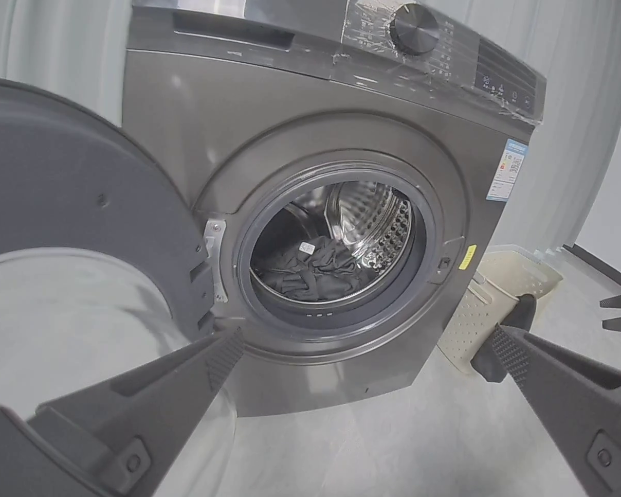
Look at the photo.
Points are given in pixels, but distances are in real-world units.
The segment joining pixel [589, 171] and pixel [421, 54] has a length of two hundred seventeen centimetres.
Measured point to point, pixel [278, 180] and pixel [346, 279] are thirty-two centimetres apart.
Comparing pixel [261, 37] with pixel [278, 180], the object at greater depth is pixel [278, 180].
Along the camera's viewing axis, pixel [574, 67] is seventy-five centimetres out.
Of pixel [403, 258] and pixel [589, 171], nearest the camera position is pixel [403, 258].
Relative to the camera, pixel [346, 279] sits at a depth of fifty-seven centimetres.
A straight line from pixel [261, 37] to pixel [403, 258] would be forty-three centimetres long.
